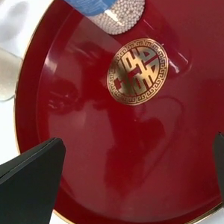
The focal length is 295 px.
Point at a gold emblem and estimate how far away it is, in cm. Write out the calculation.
Position in the image: (137, 71)
Opposite edges: (124, 104), (152, 40)
Apparent span = √((152 − 124)² + (104 − 40)²) = 70 px
Physical span ≈ 7.0 cm
Distance from the camera = focal length × physical span ÷ apparent span = 295 × 7.0 ÷ 70 = 29.5 cm
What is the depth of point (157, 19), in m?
0.296
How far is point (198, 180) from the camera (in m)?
0.231
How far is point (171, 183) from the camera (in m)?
0.241
